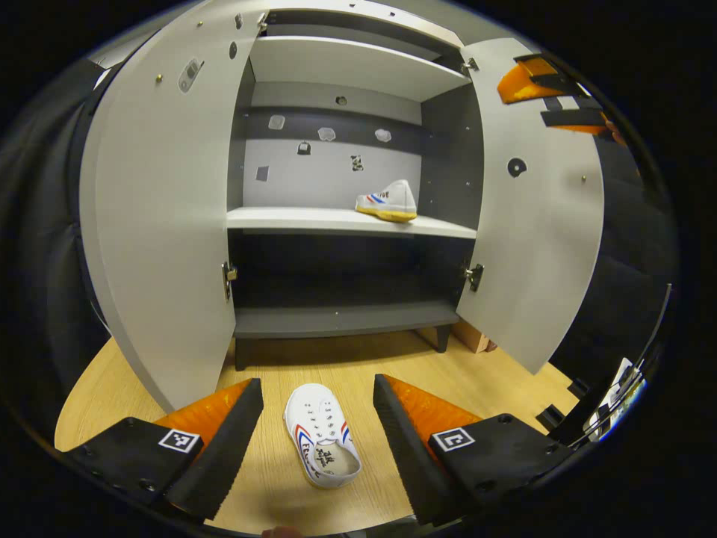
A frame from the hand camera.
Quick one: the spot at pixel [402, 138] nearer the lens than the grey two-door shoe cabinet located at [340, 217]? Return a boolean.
false
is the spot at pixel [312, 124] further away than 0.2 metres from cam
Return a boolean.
true
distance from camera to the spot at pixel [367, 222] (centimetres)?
37.4
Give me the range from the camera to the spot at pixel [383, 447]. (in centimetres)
27.5
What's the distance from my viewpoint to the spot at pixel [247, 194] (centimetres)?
51.2
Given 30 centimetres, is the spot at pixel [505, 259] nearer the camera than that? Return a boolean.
false
